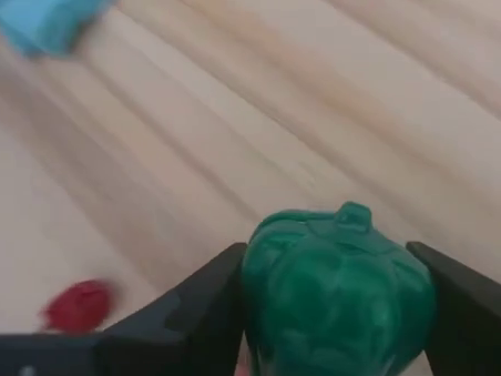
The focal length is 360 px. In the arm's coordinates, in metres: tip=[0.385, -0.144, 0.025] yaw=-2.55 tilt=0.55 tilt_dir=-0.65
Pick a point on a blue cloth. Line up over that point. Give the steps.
Blue cloth: at (40, 18)
Where the gripper would land: (330, 253)
Error right in the image ≈ -0.141 m
Error up in the image ≈ 0.111 m
Image right, in the arm's axes = (cos(yaw), sin(yaw)) = (cos(-2.55), sin(-2.55)) = (-0.830, -0.558)
Image up, in the arm's axes = (-sin(yaw), cos(yaw)) = (0.558, -0.830)
Move = error right * image right + error up * image up = -0.141 * (-0.830, -0.558) + 0.111 * (0.558, -0.830) = (0.179, -0.013) m
Target = tip + move = (0.385, -0.144) + (0.179, -0.013) = (0.564, -0.157) m
Distance to move = sqrt(0.179^2 + (-0.013)^2) = 0.179 m
Lined up before the move (within 0.02 m)? 0.179 >= 0.02, so no
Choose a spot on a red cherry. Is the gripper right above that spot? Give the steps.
Red cherry: at (78, 311)
Where the gripper would land: (330, 253)
Error right in the image ≈ -0.107 m
Error up in the image ≈ -0.025 m
Image right, in the arm's axes = (cos(yaw), sin(yaw)) = (cos(-2.55), sin(-2.55)) = (-0.830, -0.558)
Image up, in the arm's axes = (-sin(yaw), cos(yaw)) = (0.558, -0.830)
Move = error right * image right + error up * image up = -0.107 * (-0.830, -0.558) + (-0.025) * (0.558, -0.830) = (0.075, 0.080) m
Target = tip + move = (0.385, -0.144) + (0.075, 0.080) = (0.460, -0.064) m
Distance to move = sqrt(0.075^2 + 0.080^2) = 0.110 m
Lined up (within 0.02 m)? 0.110 >= 0.02, so no
